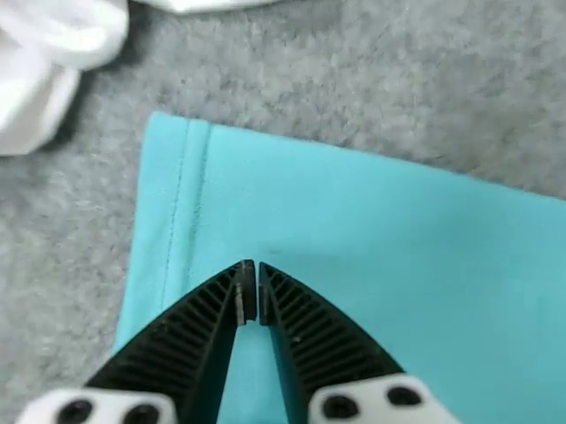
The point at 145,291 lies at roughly 13.5 centimetres from the camera.
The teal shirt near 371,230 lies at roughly 14.0 centimetres from the camera.
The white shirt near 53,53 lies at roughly 11.7 centimetres from the camera.
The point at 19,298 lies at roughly 13.7 centimetres from the camera.
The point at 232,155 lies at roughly 13.4 centimetres from the camera.
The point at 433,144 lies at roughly 14.3 centimetres from the camera.
